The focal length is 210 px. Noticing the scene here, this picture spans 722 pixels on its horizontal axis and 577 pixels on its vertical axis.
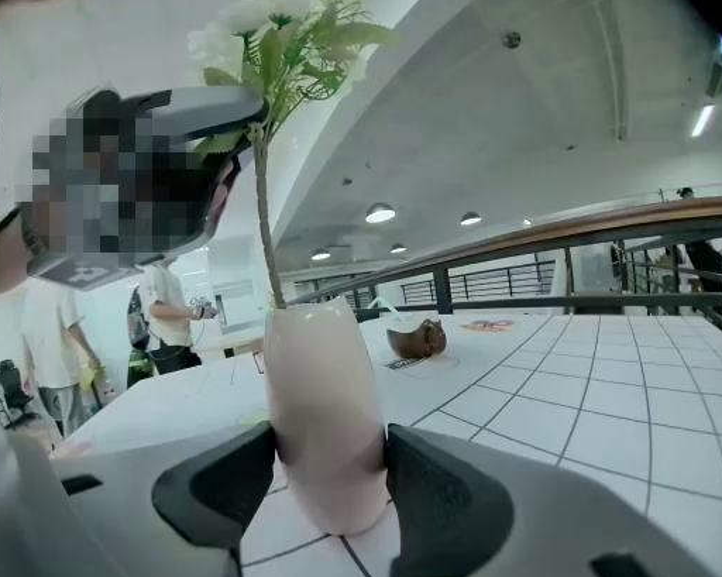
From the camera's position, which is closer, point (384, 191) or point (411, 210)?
point (384, 191)

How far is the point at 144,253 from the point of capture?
0.11 metres

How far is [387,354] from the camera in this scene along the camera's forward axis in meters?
0.40

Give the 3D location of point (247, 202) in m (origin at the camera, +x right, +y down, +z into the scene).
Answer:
(-1.883, -1.522, 3.251)

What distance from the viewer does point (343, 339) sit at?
0.269 feet

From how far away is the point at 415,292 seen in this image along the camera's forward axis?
6.84 metres

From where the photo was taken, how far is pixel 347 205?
15.172ft

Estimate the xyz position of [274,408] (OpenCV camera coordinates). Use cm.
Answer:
(-3.6, 5.0, 7.5)

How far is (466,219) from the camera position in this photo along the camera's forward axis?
16.514ft

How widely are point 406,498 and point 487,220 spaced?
6722 millimetres

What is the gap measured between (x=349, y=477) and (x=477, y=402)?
17.2cm

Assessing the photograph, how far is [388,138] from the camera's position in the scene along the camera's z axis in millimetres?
2987

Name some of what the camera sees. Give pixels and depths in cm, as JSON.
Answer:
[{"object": "vase", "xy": [325, 388], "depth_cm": 7.2}]

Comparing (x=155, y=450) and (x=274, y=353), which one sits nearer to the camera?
(x=274, y=353)

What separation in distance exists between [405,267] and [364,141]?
2.83 m

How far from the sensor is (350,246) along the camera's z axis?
585.0cm

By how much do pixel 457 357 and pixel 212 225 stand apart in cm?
35.9

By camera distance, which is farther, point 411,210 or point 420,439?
point 411,210
